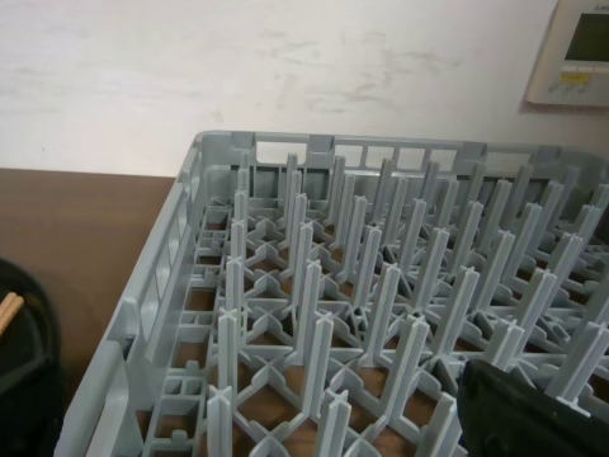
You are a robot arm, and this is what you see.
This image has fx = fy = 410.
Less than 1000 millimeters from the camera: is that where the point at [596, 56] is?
yes
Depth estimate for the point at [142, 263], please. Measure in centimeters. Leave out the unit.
24.3
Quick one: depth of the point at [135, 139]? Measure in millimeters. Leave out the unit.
591
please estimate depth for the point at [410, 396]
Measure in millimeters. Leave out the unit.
300
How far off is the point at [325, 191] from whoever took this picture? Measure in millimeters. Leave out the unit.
543
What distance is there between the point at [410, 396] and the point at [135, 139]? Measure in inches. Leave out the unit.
19.9
